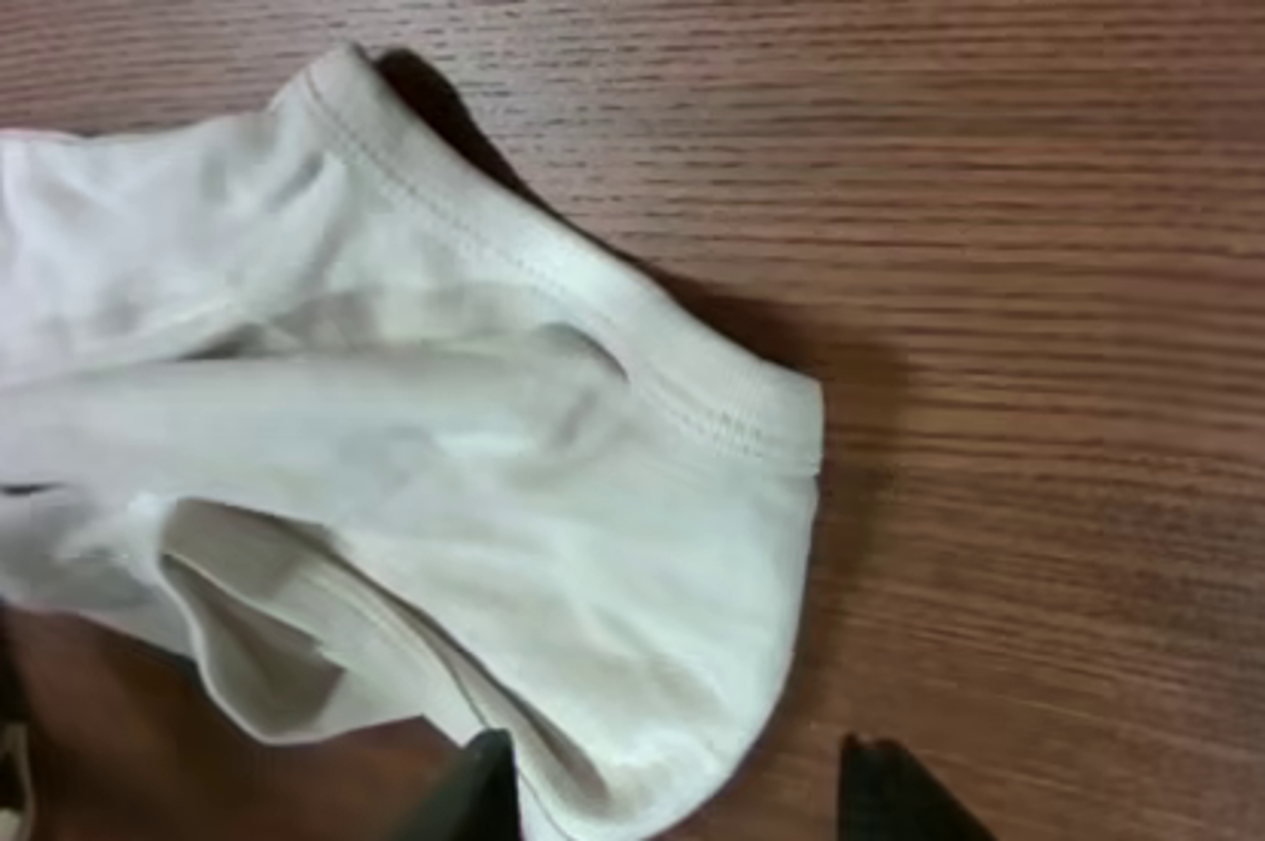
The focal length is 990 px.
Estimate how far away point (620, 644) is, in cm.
18.2
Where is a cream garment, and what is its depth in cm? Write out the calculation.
Location: (202, 379)
Endpoints: (198, 659), (320, 59)
Apparent span = sqrt((320 - 198)**2 + (659 - 59)**2) = 612 px
Real span ~ 12.3 cm
Depth = focal length * real span / apparent span = 990 * 12.3 / 612 = 19.9 cm
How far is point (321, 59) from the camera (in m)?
0.177
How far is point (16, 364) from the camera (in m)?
0.231
